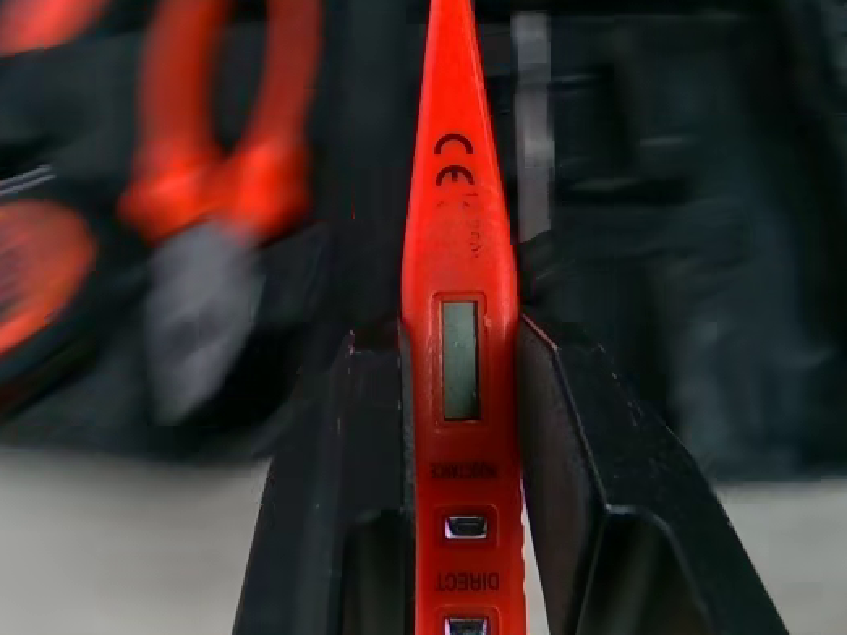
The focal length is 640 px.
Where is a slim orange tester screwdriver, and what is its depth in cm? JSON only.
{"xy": [454, 232], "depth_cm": 8.9}
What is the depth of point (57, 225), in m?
0.173
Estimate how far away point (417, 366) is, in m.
0.087
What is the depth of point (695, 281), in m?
0.170
